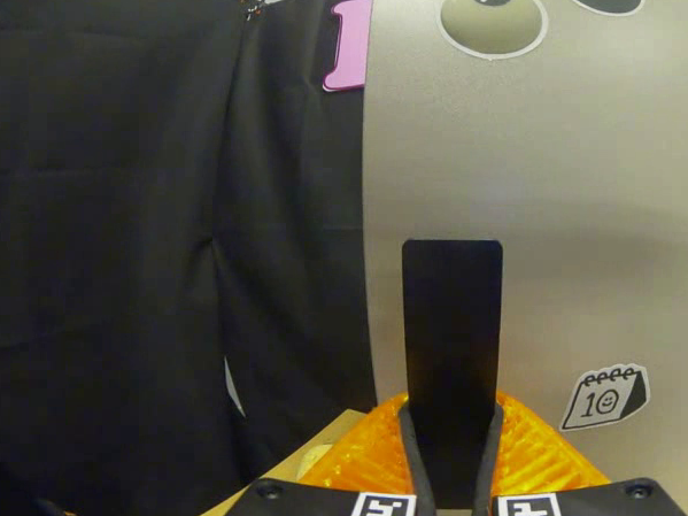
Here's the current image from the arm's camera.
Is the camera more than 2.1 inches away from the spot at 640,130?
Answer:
yes
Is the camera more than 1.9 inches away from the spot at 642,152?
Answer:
yes
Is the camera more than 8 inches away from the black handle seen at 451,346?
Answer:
no
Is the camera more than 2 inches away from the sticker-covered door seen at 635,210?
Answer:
yes
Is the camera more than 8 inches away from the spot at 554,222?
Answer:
no
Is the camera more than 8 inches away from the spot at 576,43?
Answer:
no
